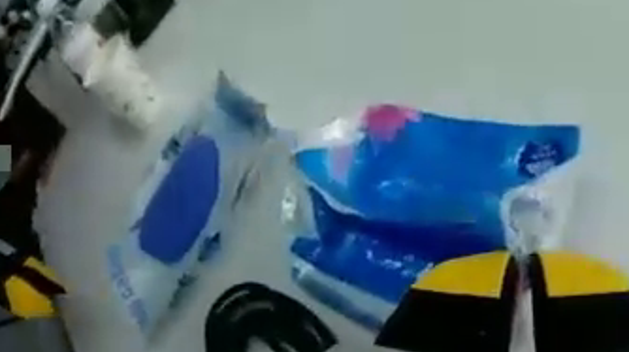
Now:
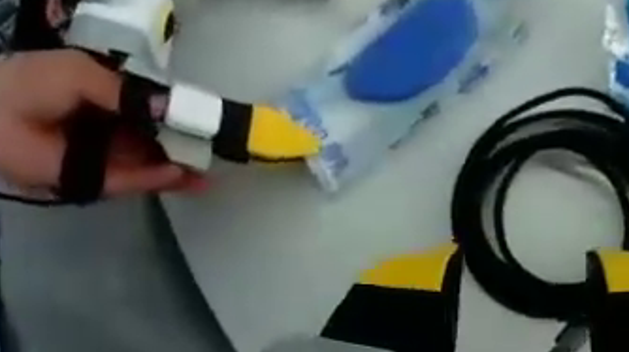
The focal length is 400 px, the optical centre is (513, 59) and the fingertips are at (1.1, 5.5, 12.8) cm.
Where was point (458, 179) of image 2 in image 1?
[205, 349]
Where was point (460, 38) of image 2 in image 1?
[206, 197]
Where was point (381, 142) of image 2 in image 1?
[163, 301]
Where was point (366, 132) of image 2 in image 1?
[153, 291]
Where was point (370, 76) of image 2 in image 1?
[151, 235]
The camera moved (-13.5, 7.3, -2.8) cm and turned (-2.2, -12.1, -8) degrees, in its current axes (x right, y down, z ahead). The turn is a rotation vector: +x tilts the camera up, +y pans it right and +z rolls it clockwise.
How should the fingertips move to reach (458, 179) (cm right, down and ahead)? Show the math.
Match in image 1: (205, 349)
Lens distortion: too large to triangulate
Depth ≈ 19.6 cm
Right of the camera ≈ -2.8 cm
Down from the camera ≈ 6.1 cm
From the fingertips = (right, down, depth) - fingertips = (-2.8, 6.1, 19.6) - (1.1, 5.5, 12.8) = (-3.9, 0.6, 6.8) cm
Between the fingers? no
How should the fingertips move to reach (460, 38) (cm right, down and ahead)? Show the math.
Match in image 1: (206, 197)
Lens distortion: too large to triangulate
Depth ≈ 26.7 cm
Right of the camera = (x - centre x) · depth / focal length = (460 - 513) · 26.7 / 400 = -3.5 cm
Down from the camera = (y - centre y) · depth / focal length = (38 - 59) · 26.7 / 400 = -1.4 cm
From the fingertips = (right, down, depth) - fingertips = (-3.5, -1.4, 26.7) - (1.1, 5.5, 12.8) = (-4.6, -6.9, 13.9) cm
Between the fingers? no
